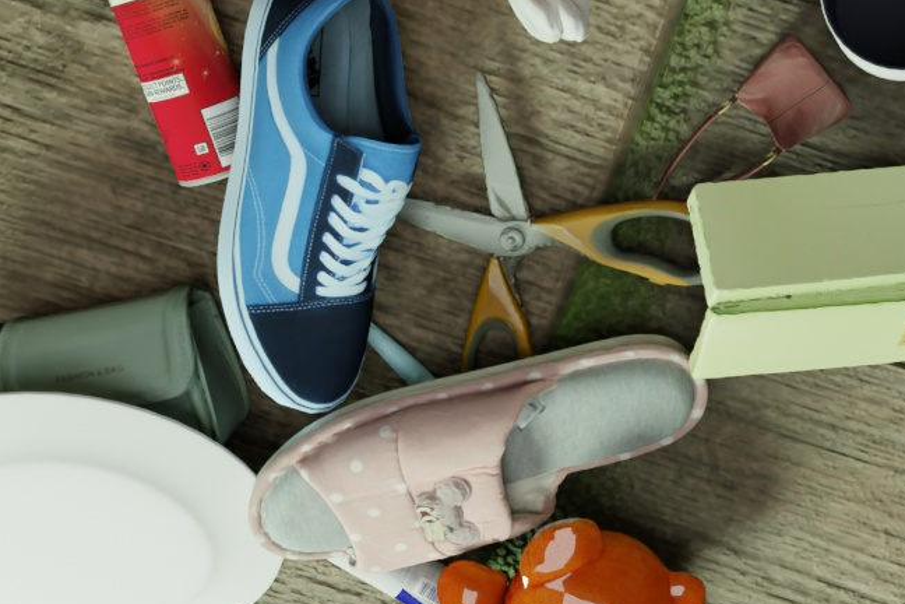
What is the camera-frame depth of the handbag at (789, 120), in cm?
70.3
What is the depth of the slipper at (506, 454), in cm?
72.8
